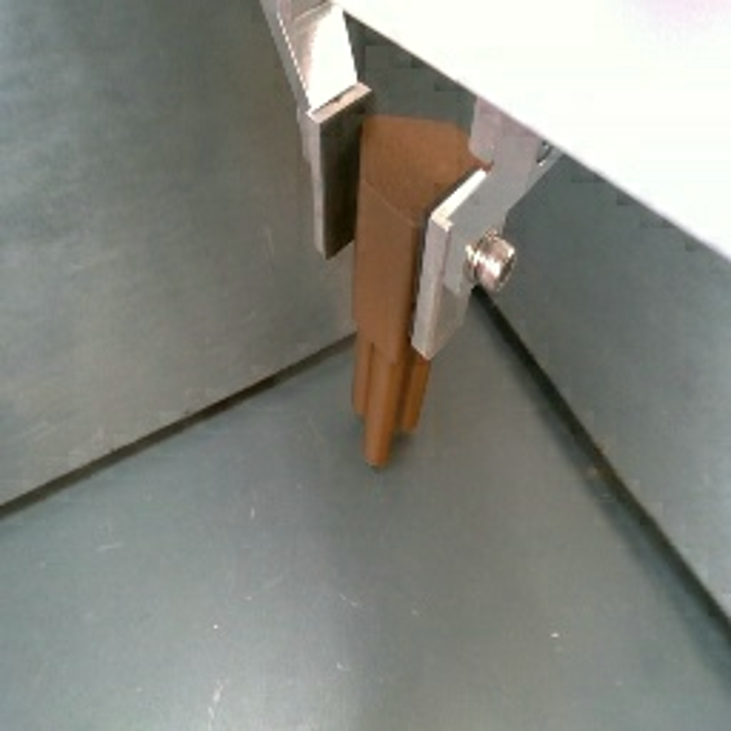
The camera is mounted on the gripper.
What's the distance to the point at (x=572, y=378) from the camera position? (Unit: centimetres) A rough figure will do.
21
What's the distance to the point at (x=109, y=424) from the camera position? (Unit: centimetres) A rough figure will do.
19
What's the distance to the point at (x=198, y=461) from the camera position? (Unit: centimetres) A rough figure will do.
20
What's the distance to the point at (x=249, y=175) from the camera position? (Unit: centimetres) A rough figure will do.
20
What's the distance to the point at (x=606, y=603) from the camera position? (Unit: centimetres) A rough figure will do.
17
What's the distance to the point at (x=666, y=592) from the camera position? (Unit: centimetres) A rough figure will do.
18
